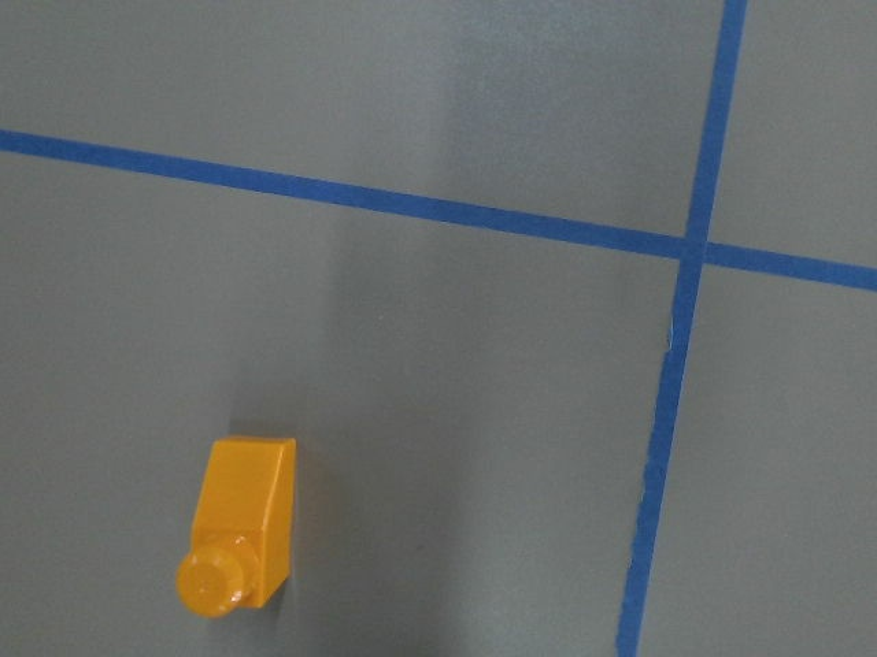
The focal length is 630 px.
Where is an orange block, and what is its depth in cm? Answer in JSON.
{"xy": [236, 564], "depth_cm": 24.2}
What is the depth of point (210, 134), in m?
0.296
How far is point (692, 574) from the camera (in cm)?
28.2
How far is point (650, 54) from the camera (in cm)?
28.7
